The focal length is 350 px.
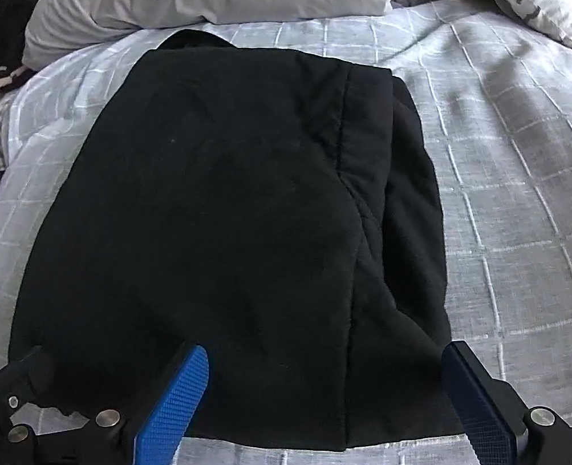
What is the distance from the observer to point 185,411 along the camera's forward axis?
9.4 centimetres

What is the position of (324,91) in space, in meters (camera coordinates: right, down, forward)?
(0.024, -0.096, 0.224)

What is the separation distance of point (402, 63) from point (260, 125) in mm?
296

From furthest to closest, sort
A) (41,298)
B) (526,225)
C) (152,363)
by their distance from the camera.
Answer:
(526,225)
(41,298)
(152,363)

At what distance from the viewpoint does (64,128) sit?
47.0cm

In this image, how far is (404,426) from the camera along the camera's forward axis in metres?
0.11

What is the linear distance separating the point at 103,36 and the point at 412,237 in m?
0.71

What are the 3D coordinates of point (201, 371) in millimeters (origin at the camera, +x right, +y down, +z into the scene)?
(-29, 46, 109)

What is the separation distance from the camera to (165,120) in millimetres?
229

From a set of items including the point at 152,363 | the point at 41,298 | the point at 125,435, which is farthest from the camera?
the point at 41,298

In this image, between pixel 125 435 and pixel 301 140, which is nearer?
pixel 125 435

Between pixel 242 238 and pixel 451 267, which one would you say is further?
pixel 451 267

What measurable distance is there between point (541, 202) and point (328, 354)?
243 millimetres

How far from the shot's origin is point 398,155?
0.22 m

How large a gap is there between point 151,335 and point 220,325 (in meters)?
0.04

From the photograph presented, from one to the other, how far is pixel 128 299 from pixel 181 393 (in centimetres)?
8.3

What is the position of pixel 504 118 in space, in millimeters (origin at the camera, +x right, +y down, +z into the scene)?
(227, -125, 306)

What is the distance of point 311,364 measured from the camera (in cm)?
12.1

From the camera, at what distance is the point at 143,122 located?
23.3 cm

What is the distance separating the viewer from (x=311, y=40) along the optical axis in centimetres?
45.1

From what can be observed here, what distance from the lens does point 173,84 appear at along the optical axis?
25.1cm

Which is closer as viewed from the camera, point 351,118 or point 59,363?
point 59,363

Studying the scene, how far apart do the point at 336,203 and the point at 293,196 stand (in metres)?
0.02
